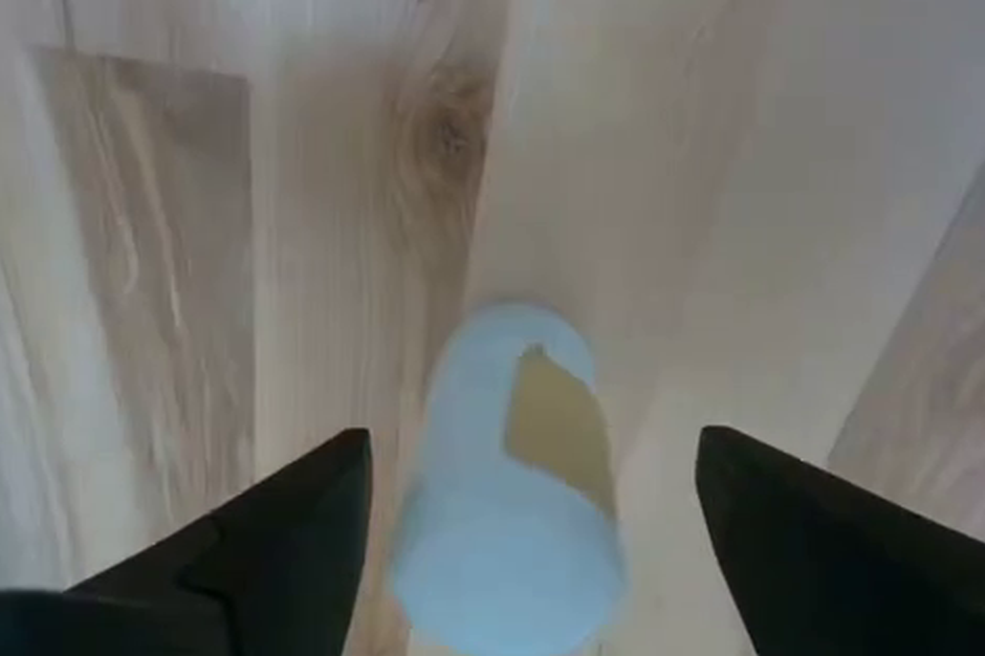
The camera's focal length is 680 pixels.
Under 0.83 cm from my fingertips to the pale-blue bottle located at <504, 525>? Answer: No
